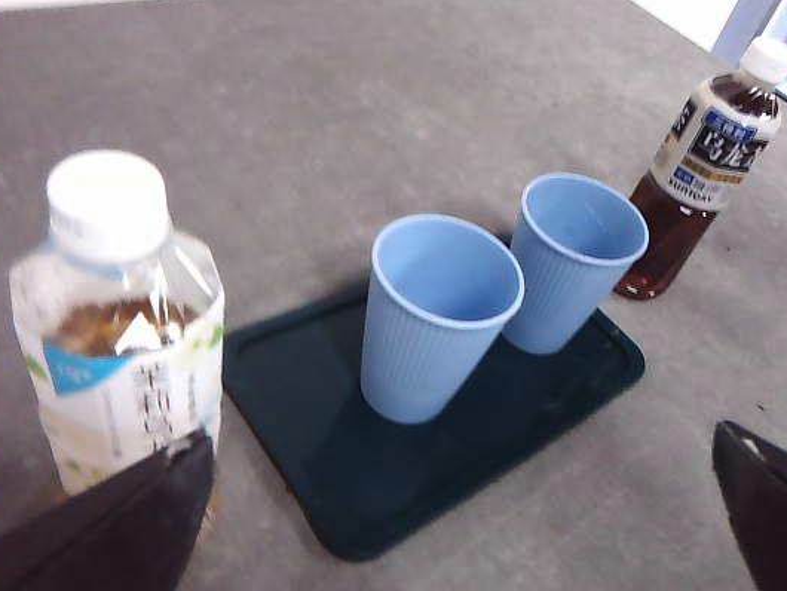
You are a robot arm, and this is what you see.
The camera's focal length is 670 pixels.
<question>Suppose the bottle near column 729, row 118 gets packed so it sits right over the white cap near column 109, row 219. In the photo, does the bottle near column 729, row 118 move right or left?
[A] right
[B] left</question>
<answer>B</answer>
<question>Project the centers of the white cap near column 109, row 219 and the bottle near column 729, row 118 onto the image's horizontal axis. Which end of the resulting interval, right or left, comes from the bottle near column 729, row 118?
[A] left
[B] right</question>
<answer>B</answer>
